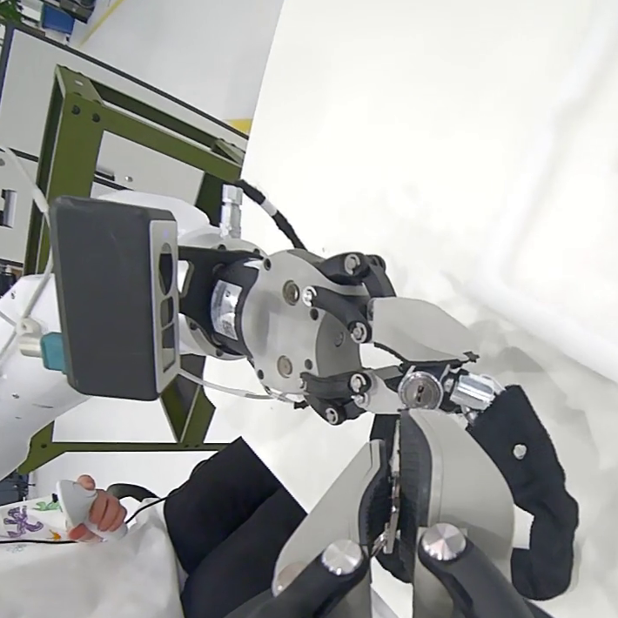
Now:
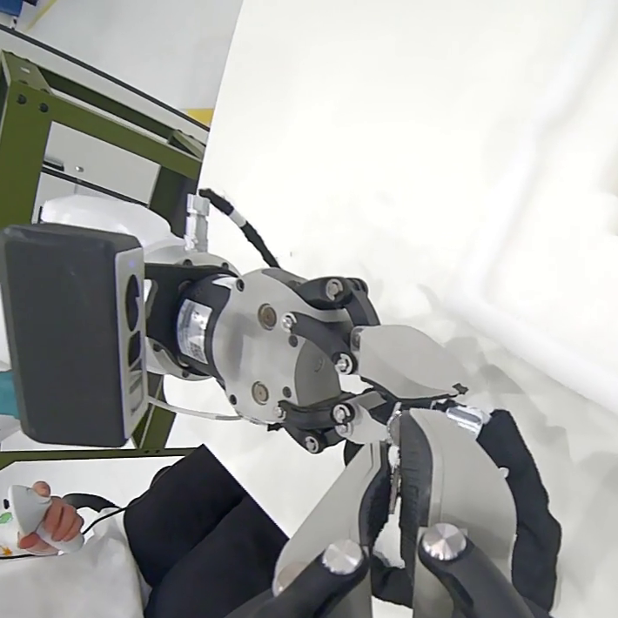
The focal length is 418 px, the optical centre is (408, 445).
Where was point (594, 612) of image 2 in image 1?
[612, 594]
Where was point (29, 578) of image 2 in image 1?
[75, 560]
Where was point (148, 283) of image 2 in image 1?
[185, 263]
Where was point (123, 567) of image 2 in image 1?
[162, 553]
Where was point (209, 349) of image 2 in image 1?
[239, 326]
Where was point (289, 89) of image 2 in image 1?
[323, 93]
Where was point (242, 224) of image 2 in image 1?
[273, 213]
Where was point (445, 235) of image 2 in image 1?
[469, 226]
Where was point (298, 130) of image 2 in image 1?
[331, 131]
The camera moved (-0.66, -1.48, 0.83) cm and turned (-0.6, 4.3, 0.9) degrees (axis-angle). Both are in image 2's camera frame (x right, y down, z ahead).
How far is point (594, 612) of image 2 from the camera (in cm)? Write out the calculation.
In image 1: (612, 594)
Lens distortion: too large to triangulate
Depth by eye ≈ 24.4 cm
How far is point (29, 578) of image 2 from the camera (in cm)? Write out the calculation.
In image 1: (75, 560)
Lens distortion: too large to triangulate
Depth by eye ≈ 61.3 cm
